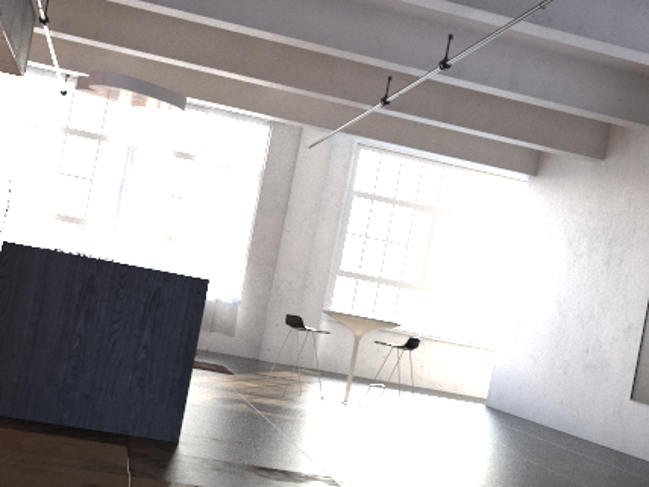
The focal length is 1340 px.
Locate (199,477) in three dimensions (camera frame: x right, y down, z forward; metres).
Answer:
(-0.60, 1.13, 6.58)

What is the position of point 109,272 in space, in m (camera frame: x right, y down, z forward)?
(-1.20, 0.17, 7.88)

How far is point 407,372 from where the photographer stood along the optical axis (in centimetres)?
2228

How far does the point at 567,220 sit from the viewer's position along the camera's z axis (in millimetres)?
17798

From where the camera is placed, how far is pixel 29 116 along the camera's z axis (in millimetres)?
21284

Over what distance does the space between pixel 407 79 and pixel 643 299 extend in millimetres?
4078

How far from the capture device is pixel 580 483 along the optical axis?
31.9 feet

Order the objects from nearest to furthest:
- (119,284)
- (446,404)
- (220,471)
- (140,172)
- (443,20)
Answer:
(220,471) → (119,284) → (443,20) → (446,404) → (140,172)

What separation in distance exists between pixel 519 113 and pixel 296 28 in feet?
14.1

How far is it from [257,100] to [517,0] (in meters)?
8.73

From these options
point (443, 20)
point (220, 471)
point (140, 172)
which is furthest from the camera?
point (140, 172)

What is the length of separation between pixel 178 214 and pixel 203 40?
5.99 meters

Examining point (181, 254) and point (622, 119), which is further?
point (181, 254)

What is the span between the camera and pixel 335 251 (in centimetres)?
2215

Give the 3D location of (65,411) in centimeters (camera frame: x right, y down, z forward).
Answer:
(-144, 96, 783)

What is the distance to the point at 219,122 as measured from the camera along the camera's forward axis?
21749mm

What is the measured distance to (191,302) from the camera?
26.1 ft

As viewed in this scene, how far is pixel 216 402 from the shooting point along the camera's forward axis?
11.4 meters

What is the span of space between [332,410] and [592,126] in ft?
19.6

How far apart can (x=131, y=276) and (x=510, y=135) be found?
9524 millimetres

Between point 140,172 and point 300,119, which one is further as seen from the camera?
point 140,172

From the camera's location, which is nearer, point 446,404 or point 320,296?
point 446,404

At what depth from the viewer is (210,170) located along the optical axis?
21.7 m
